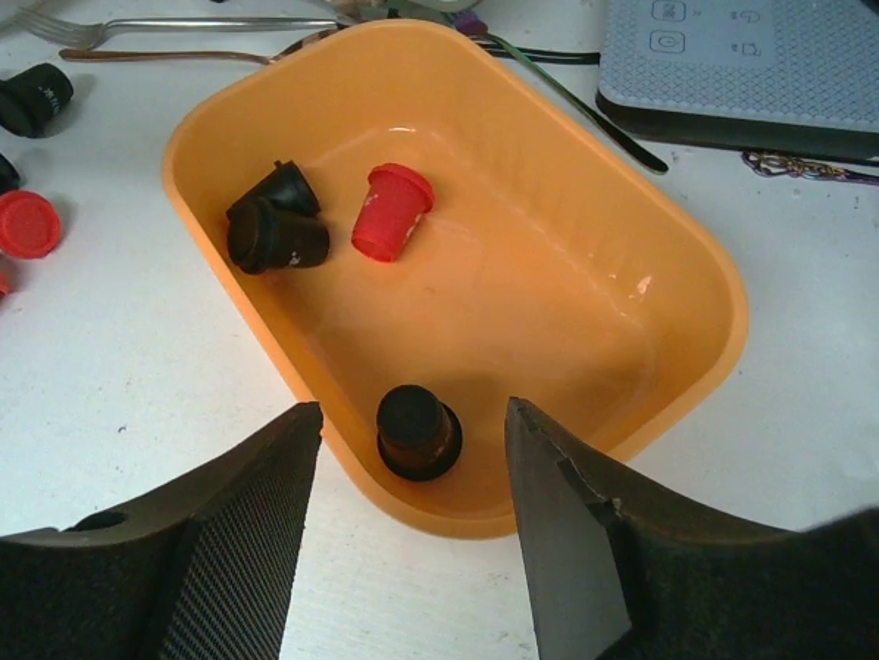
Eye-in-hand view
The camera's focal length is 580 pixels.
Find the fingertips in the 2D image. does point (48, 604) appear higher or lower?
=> lower
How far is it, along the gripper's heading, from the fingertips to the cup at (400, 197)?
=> 0.157 meters
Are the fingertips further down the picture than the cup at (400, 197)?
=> yes
